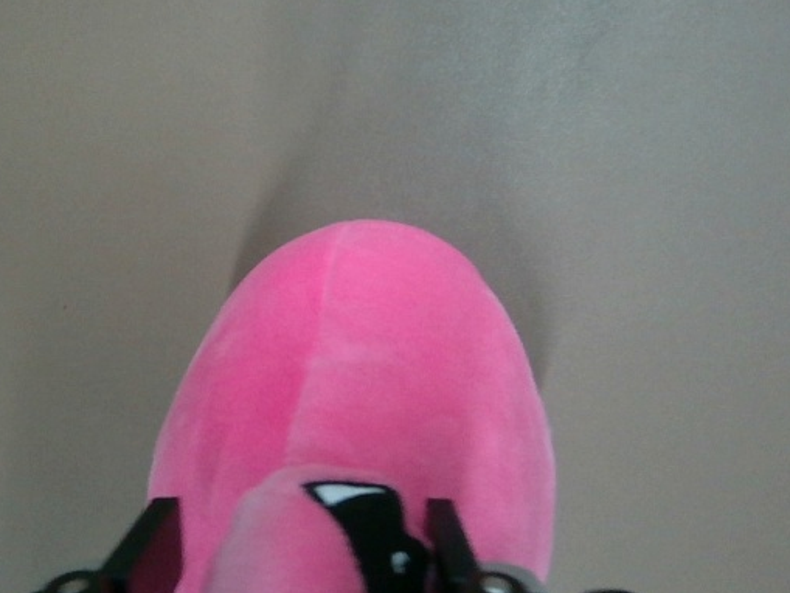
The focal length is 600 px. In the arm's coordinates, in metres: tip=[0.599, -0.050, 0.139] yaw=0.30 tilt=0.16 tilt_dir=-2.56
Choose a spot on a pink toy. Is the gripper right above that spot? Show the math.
Pink toy: at (359, 387)
Going straight down, the gripper lands at: (361, 416)
Offset right in the picture ≈ 0.016 m
Offset up in the picture ≈ 0.045 m
Picture right, in the arm's axes = (cos(yaw), sin(yaw)) = (cos(0.30), sin(0.30)) = (0.955, 0.296)
Picture up, in the arm's axes = (-sin(yaw), cos(yaw)) = (-0.296, 0.955)
Move = offset right × picture right + offset up × picture up = 0.016 × (0.955, 0.296) + 0.045 × (-0.296, 0.955) = (0.002, 0.048) m
New position = tip + move = (0.599, -0.050) + (0.002, 0.048) = (0.601, -0.002) m
Distance to move = √(0.002² + 0.048²) = 0.048 m
Lined up (within 0.02 m)? 0.048 ≥ 0.02, so no
